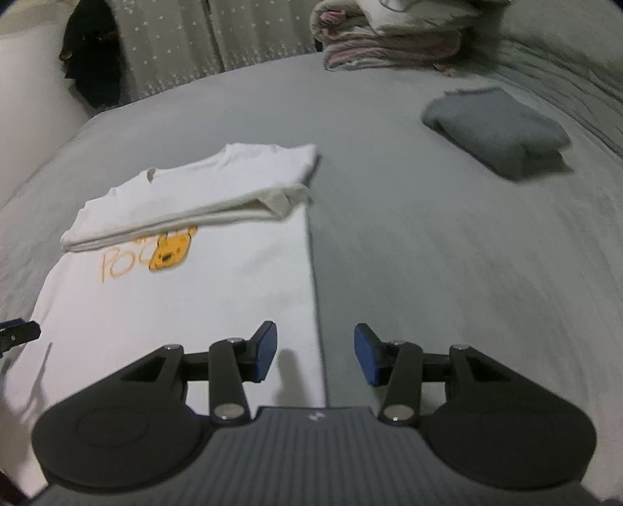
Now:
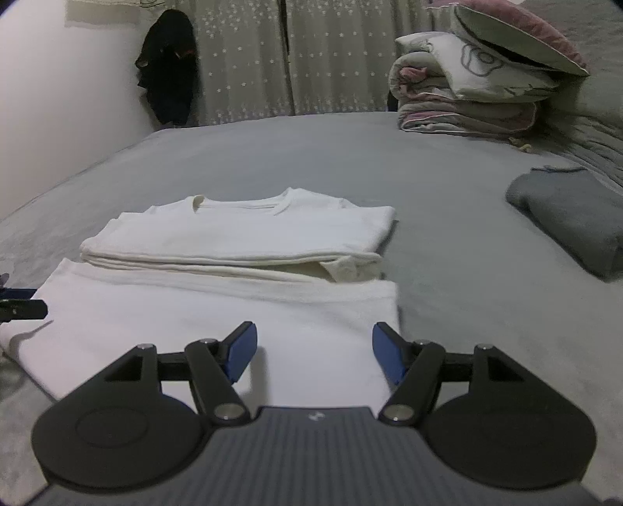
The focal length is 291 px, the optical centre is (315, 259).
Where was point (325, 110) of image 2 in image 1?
[254, 61]
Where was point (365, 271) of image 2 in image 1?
[294, 198]
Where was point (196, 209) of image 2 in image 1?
[151, 180]
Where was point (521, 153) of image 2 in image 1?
[444, 77]
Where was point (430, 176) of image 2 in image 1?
[352, 111]
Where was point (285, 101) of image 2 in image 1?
[213, 59]
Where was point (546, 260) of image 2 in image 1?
[456, 170]
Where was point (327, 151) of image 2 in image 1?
[258, 104]
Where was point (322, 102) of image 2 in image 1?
[250, 52]
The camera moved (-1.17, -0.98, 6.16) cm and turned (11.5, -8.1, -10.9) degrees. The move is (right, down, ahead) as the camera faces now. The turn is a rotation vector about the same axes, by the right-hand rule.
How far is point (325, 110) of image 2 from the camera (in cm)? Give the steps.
Same point in image 1: (254, 61)
Lens distortion: too large to triangulate
Estimated depth ≈ 213.0 cm
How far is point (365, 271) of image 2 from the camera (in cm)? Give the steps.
Same point in image 1: (294, 198)
Lens distortion: small
With the camera's turn undone = (294, 198) rotated by (-11.5, 8.1, 10.9) degrees = (341, 258)
Disparity in x = 341 - 365 = -24 px
Pixels from centre = 341 - 315 = 26 px
Depth = (focal length * move right - pixels from centre * move ahead) / disparity = (291 * (-1.17) - 26 * 6.16) / (-24) = (-340.47 - 160.16) / (-24) = -500.63 / (-24) = 20.9 cm
